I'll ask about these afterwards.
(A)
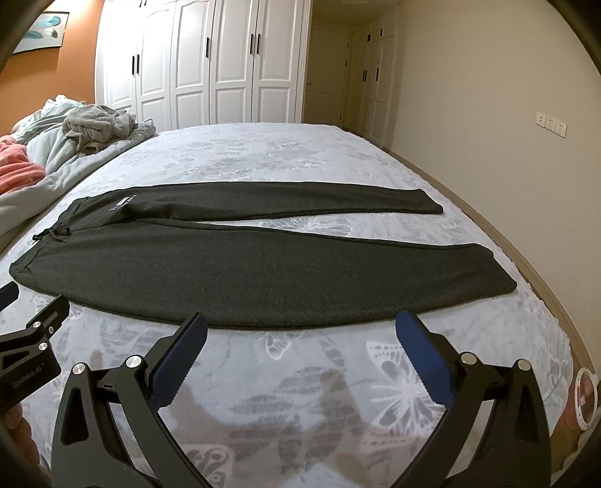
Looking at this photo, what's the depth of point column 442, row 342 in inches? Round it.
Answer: The z-distance from the camera to point column 442, row 342 is 3 inches.
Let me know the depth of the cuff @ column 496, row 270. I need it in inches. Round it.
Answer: In this image, the depth of the cuff @ column 496, row 270 is roughly 11 inches.
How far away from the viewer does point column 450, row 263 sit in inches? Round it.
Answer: Along the camera's viewing axis, point column 450, row 263 is 12 inches out.
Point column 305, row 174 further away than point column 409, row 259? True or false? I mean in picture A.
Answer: true
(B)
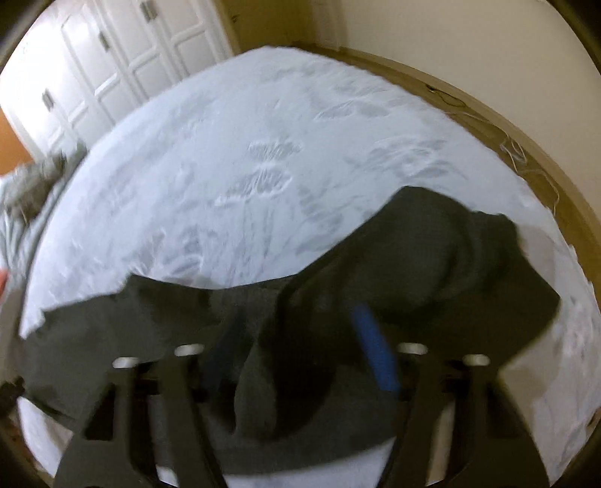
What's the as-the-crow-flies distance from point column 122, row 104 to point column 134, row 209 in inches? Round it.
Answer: The direct distance between point column 122, row 104 and point column 134, row 209 works out to 79 inches.
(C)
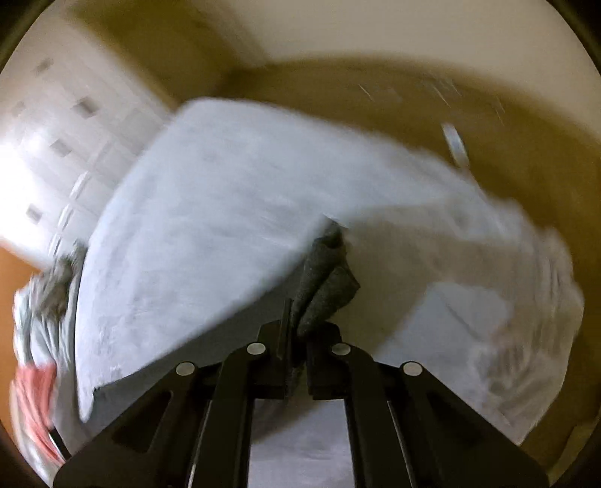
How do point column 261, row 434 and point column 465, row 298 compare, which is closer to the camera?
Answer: Out of point column 261, row 434 and point column 465, row 298, closest to the camera is point column 465, row 298.
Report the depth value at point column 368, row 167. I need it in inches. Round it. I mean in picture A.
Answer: Point column 368, row 167 sits 27 inches from the camera.
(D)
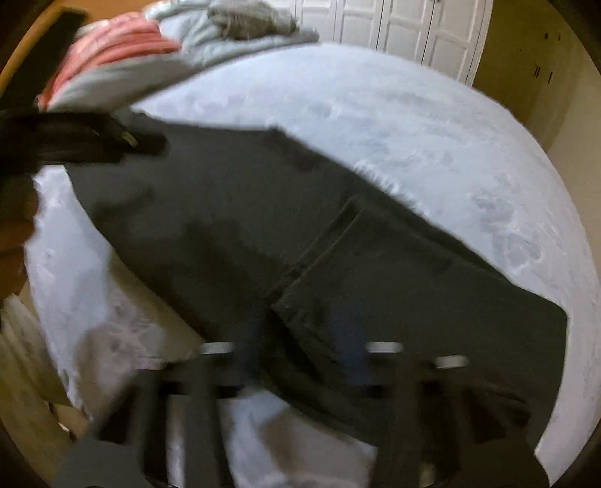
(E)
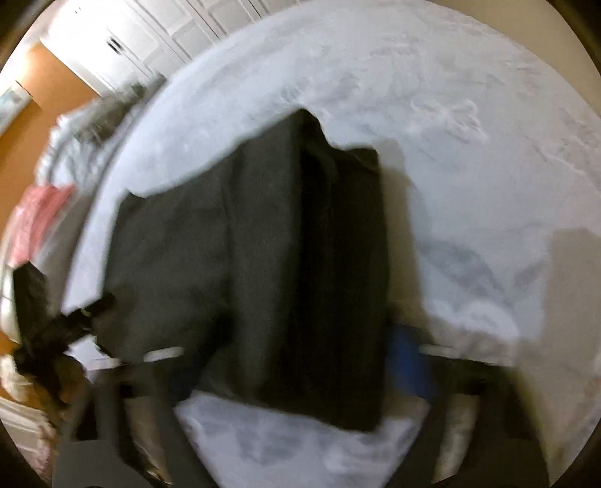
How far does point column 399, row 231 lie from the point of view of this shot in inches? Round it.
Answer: Point column 399, row 231 is at a depth of 5 inches.
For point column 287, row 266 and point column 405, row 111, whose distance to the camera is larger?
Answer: When point column 287, row 266 and point column 405, row 111 are compared by camera distance, the farther is point column 405, row 111.
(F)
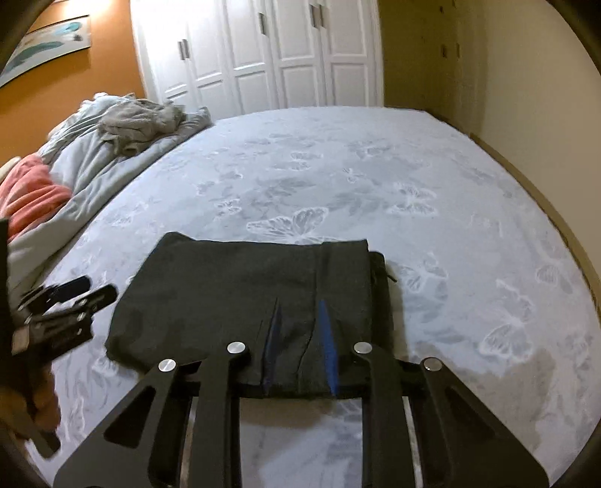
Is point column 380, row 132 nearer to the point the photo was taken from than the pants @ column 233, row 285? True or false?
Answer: false
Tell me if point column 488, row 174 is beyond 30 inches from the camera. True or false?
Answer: false
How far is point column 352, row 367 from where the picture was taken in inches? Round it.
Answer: The distance from the camera to point column 352, row 367 is 3 inches.
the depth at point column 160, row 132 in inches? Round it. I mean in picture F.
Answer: The distance from the camera to point column 160, row 132 is 37 inches.
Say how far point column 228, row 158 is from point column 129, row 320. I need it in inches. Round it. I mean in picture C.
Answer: The estimated distance from point column 129, row 320 to point column 228, row 158 is 14 inches.
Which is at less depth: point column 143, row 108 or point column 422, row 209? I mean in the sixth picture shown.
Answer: Between point column 143, row 108 and point column 422, row 209, the lens is nearest to point column 422, row 209.
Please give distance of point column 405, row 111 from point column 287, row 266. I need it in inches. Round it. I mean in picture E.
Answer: distance from point column 405, row 111 to point column 287, row 266 is roughly 7 inches
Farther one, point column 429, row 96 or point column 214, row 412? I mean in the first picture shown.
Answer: Between point column 429, row 96 and point column 214, row 412, the object deeper in the scene is point column 429, row 96.
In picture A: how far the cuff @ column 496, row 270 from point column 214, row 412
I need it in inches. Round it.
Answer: From the cuff @ column 496, row 270 to point column 214, row 412 it is 17 inches.
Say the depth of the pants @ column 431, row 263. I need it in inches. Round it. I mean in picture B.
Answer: From where the picture was taken, the pants @ column 431, row 263 are about 5 inches away.
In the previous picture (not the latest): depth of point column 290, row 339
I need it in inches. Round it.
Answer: By my estimate, point column 290, row 339 is 4 inches from the camera.
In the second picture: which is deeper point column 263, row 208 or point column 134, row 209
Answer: Comparing how far point column 263, row 208 and point column 134, row 209 are from the camera, the farther is point column 134, row 209.
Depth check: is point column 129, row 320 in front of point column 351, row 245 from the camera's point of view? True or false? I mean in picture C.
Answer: false
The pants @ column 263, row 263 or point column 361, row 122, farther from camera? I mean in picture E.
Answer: Of the pants @ column 263, row 263 and point column 361, row 122, the camera is farther from point column 361, row 122.
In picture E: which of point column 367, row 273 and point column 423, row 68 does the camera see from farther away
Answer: Of point column 367, row 273 and point column 423, row 68, the one farther from the camera is point column 423, row 68.
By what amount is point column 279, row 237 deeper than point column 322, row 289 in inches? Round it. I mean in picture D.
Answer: The extra depth of point column 279, row 237 over point column 322, row 289 is 1 inch.
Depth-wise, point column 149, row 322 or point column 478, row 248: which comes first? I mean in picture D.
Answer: Between point column 149, row 322 and point column 478, row 248, the lens is nearest to point column 149, row 322.
